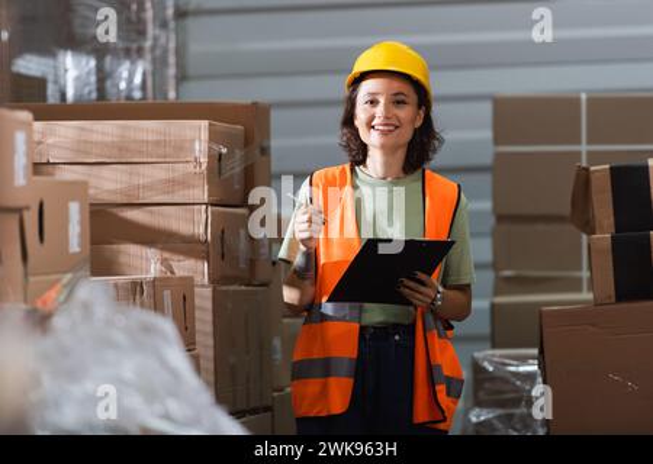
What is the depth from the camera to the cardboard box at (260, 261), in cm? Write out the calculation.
Opposite edges: (262, 238), (262, 285)
True size parallel to the image plane ≈ 15.9 cm
Size in pixels = 285 - 238 = 47 px
Focal length ≈ 2120 px
Depth = focal length * true size / size in pixels = 2120 * 15.9 / 47 = 717.2 cm
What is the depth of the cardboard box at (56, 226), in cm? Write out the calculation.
Opposite edges: (56, 178), (56, 274)
True size parallel to the image plane ≈ 21.5 cm
Size in pixels = 274 - 178 = 96 px
Depth = focal length * true size / size in pixels = 2120 * 21.5 / 96 = 474.8 cm
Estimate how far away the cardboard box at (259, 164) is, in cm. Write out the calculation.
Opposite edges: (269, 143), (246, 193)
True size parallel to the image plane ≈ 18.4 cm
Size in pixels = sqrt((269 - 246)^2 + (193 - 143)^2) = 55 px
Depth = focal length * true size / size in pixels = 2120 * 18.4 / 55 = 709.2 cm
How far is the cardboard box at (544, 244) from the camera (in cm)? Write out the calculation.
Opposite edges: (492, 247), (585, 249)
True size parallel to the image plane ≈ 38.7 cm
Size in pixels = sqrt((585 - 492)^2 + (249 - 247)^2) = 93 px
Depth = focal length * true size / size in pixels = 2120 * 38.7 / 93 = 882.2 cm
